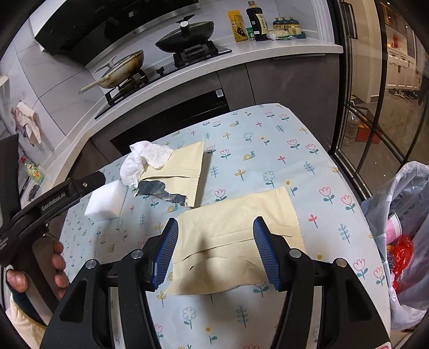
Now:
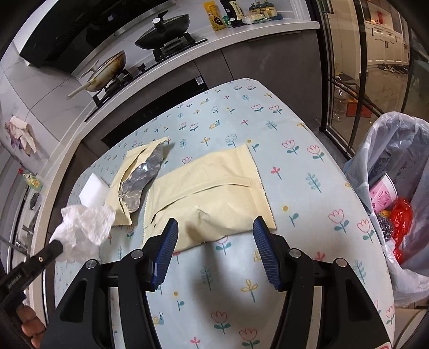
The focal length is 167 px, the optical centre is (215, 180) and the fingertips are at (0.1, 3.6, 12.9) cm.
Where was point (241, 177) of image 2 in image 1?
[284, 226]
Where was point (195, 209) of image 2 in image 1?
[243, 260]
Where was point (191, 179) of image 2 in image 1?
[234, 222]
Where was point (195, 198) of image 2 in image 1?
[242, 247]
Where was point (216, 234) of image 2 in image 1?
[256, 280]
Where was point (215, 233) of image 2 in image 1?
[256, 279]
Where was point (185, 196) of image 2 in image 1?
[230, 243]
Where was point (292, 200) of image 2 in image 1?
[326, 249]
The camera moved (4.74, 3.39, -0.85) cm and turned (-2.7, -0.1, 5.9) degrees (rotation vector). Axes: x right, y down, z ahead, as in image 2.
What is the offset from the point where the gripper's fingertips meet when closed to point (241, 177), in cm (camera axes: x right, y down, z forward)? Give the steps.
In image 1: (284, 226)
Lens distortion: too large to triangulate
Depth ≈ 16.1 cm
Right of the camera = (x - centre x) × depth / focal length = (241 - 215) × 16.1 / 167 = 2.5 cm
Down from the camera = (y - centre y) × depth / focal length = (177 - 180) × 16.1 / 167 = -0.3 cm
From the fingertips = (right, down, depth) - fingertips = (2.5, -0.3, 16.1) - (0.1, 3.6, 12.9) = (2.4, -3.9, 3.2) cm
Would the fingertips close on that exact spot? no
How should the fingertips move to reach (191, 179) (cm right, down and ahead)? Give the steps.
In image 1: (234, 222)
Lens distortion: small
Without the rotation = (234, 222) rotated by (2.7, 0.1, -5.9) degrees = (238, 212)
Shift in x = 238 - 191 = 47 px
Pixels from centre = 238 - 215 = 23 px
Depth = (focal length × move right - pixels from centre × move ahead) / shift = (167 × 4.74 - 23 × (-0.85)) / 47 = (791.58 - (-19.55)) / 47 = 811.13 / 47 = 17.3 cm
Right of the camera = (x - centre x) × depth / focal length = (191 - 215) × 17.3 / 167 = -2.5 cm
Down from the camera = (y - centre y) × depth / focal length = (179 - 180) × 17.3 / 167 = -0.1 cm
From the fingertips = (right, down, depth) - fingertips = (-2.5, -0.1, 17.3) - (0.1, 3.6, 12.9) = (-2.6, -3.7, 4.4) cm
Would the fingertips close on that exact spot? no
